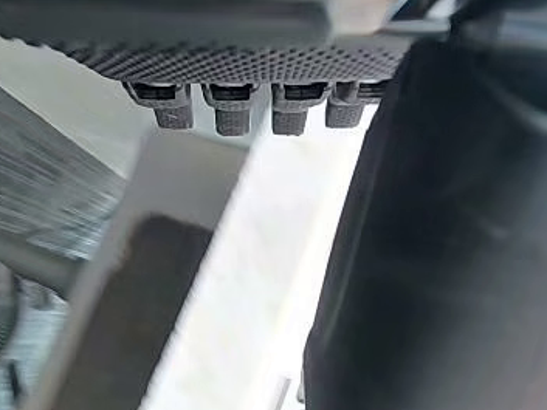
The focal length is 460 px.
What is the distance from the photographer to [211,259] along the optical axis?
0.898ft

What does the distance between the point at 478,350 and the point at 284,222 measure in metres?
0.22

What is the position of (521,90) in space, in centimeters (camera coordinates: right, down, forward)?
(2.5, -1.1, 4.8)

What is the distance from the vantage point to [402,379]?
5.7 centimetres

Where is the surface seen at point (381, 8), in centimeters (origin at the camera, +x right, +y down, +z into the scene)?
(1.1, -2.1, 5.0)

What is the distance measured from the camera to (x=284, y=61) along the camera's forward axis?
7.2 centimetres

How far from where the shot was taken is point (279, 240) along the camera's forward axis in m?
0.27

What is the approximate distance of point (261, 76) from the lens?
8.2 centimetres

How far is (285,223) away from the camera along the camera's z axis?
275mm

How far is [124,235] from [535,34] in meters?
0.37

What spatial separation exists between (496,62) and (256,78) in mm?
44

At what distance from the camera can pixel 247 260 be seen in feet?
0.90

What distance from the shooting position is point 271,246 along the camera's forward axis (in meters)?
0.27

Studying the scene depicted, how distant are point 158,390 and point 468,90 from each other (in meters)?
0.26

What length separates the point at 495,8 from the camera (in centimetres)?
4.8

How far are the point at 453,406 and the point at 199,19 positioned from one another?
0.05m

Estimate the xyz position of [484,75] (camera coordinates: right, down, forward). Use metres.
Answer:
(0.021, -0.013, 0.048)
